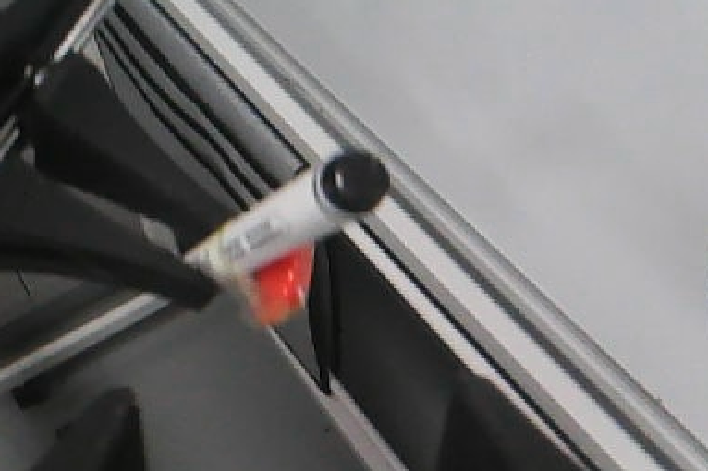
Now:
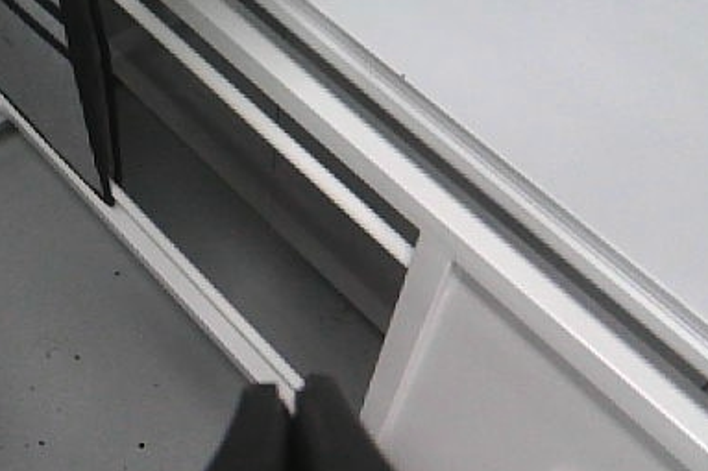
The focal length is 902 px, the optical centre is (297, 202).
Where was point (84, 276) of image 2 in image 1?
[291, 428]
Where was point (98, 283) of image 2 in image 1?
[305, 437]
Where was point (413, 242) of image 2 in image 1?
out of view
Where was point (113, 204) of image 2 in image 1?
[330, 393]
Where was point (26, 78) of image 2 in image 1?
hidden
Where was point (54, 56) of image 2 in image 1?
hidden
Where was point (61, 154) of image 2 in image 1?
[283, 337]
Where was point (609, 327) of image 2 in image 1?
out of view
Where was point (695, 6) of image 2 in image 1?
out of view
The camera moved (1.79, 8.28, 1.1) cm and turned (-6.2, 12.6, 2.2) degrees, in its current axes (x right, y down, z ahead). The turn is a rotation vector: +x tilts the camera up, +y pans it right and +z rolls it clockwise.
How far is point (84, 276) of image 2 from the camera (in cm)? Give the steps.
Same point in image 1: (291, 428)
Lens distortion: small
Corrected for the turn = (291, 428) rotated by (6.2, -12.6, -2.2) degrees = (98, 334)
Parallax in y = 334 - 276 = 58 px
Pixels from centre = 334 - 202 = 132 px
Depth = (focal length × move down - pixels from centre × move ahead) / parallax = (902 × 8.28 - 132 × 1.1) / 58 = (7468.56 - 145.2) / 58 = 7323.36 / 58 = 126.3 cm
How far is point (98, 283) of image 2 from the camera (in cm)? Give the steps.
Same point in image 1: (305, 437)
Lens distortion: small
Corrected for the turn = (305, 437) rotated by (6.2, -12.6, -2.2) degrees = (113, 342)
Parallax in y = 342 - 283 = 59 px
Pixels from centre = 342 - 202 = 140 px
Depth = (focal length × move down - pixels from centre × move ahead) / parallax = (902 × 8.28 - 140 × 1.1) / 59 = (7468.56 - 154) / 59 = 7314.56 / 59 = 124.0 cm
